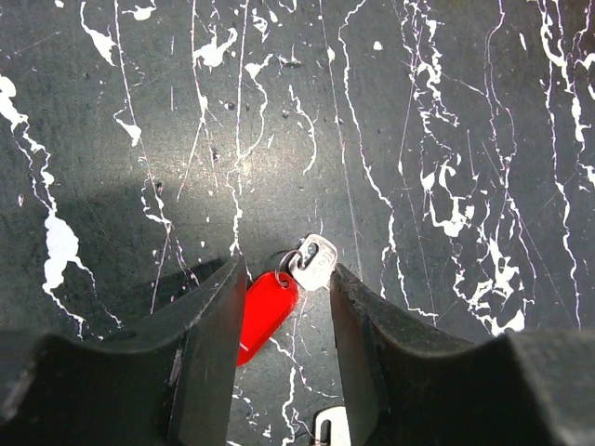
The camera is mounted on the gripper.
Point (399, 138) lies at roughly 18.7 cm from the camera.
In camera coordinates, point (584, 225) has a depth of 24.2 cm.
Point (326, 275) appears at a camera distance of 17.4 cm.
Relative to the camera, point (435, 56) sits at a depth of 19.2 cm.
